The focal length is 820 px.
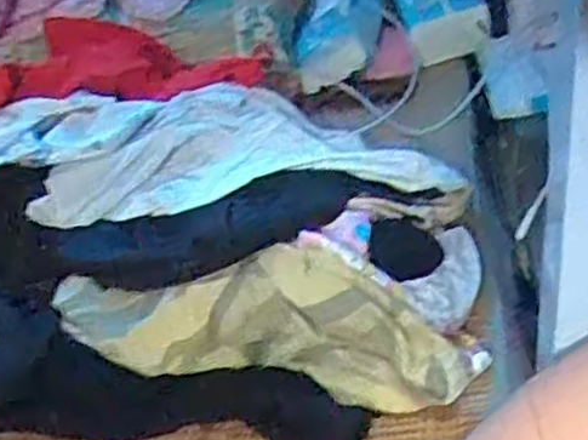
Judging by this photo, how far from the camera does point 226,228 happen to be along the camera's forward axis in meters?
0.666

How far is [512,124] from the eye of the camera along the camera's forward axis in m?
0.820

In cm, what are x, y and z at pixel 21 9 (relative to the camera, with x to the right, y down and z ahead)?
(-31.4, -24.3, 95.3)

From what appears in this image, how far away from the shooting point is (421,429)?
534 mm

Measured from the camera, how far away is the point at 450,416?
1.765ft

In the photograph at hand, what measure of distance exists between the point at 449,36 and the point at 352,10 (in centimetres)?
11.8

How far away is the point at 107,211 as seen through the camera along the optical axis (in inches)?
27.42

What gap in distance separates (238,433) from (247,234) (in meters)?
0.174

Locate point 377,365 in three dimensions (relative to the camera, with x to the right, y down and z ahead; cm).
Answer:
(5.7, 9.9, 55.7)

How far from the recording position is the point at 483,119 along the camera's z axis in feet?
2.648

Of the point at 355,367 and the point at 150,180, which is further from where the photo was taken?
the point at 150,180

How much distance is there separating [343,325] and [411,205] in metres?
0.131

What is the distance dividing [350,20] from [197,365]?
535mm

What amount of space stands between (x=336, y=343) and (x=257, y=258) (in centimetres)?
8.0

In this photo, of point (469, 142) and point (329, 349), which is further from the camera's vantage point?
point (469, 142)

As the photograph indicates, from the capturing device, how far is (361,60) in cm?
100.9

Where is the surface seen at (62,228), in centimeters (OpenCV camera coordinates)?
(-19.2, 0.7, 68.1)

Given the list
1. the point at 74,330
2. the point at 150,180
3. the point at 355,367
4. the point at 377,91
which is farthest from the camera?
the point at 377,91

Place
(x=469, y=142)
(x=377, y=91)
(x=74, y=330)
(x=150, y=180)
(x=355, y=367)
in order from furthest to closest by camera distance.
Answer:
(x=377, y=91) → (x=469, y=142) → (x=150, y=180) → (x=74, y=330) → (x=355, y=367)

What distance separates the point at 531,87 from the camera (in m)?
0.824

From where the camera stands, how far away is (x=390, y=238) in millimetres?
603

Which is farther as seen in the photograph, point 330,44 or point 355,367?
point 330,44

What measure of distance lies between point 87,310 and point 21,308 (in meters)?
0.070
